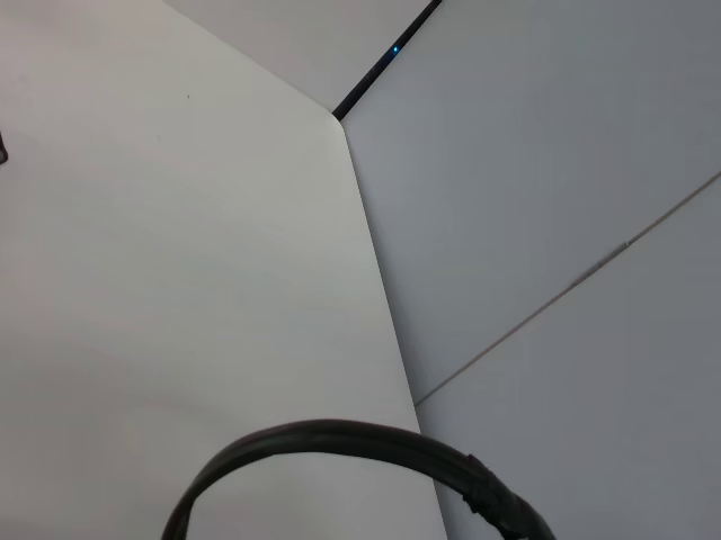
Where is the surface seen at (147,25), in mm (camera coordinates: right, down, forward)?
(-206, -230, 643)

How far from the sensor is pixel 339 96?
0.814 m

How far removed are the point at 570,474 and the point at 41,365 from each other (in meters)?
0.318

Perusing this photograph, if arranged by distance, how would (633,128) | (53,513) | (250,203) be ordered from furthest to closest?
(250,203) > (633,128) > (53,513)

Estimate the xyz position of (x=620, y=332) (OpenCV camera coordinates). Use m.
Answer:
(0.164, 0.040, 0.447)

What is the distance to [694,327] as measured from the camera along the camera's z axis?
1.347 ft

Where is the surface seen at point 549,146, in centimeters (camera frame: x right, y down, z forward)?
(14.6, -10.1, 55.3)

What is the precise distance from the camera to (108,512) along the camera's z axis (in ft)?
1.038

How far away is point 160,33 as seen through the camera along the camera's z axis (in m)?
0.651

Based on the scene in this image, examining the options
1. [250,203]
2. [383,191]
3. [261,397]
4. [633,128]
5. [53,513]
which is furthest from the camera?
[383,191]

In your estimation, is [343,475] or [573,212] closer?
[343,475]

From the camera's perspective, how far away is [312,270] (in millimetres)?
569

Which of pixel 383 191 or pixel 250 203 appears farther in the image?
pixel 383 191

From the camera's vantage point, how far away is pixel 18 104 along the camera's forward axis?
0.450m

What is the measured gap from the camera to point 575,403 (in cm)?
45.3

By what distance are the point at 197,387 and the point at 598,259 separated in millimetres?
283

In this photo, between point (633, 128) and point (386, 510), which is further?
point (633, 128)

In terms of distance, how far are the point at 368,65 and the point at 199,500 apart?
57.0 cm

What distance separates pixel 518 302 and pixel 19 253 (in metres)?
0.338

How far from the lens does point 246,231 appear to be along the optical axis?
539 millimetres

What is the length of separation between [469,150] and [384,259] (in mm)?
131

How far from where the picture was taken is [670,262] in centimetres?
43.6

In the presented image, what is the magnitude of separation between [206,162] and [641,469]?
0.392 m
